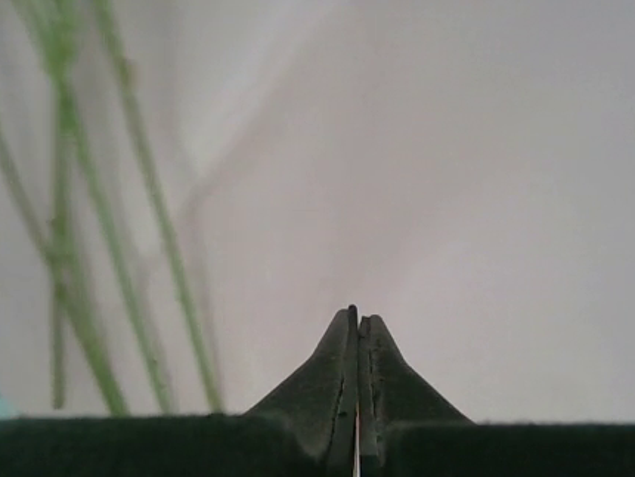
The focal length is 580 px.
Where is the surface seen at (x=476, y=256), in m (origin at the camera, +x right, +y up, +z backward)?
(0.069, -0.008, -0.249)

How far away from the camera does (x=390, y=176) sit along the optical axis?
25.7 centimetres

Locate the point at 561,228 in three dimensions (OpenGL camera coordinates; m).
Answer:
(0.099, 0.004, -0.227)

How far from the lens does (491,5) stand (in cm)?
21.4

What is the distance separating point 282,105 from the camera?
0.894 feet

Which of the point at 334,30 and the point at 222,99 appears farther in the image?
the point at 222,99

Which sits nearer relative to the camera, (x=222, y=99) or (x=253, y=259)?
(x=222, y=99)

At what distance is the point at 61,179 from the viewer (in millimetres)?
372

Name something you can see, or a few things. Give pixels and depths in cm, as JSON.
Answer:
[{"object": "stems", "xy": [95, 197], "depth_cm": 36.1}, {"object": "paper", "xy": [557, 121], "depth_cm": 21.5}]

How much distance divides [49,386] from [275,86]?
1.067ft

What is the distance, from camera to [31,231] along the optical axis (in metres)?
0.41

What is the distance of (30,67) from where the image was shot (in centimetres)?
35.2

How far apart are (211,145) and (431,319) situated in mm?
141

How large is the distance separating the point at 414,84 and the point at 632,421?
17.2 centimetres

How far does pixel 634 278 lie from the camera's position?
21.9 centimetres

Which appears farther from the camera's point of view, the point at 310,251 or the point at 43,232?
the point at 43,232

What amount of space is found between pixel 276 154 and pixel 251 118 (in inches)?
0.82

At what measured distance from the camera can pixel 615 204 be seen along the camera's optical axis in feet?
0.70
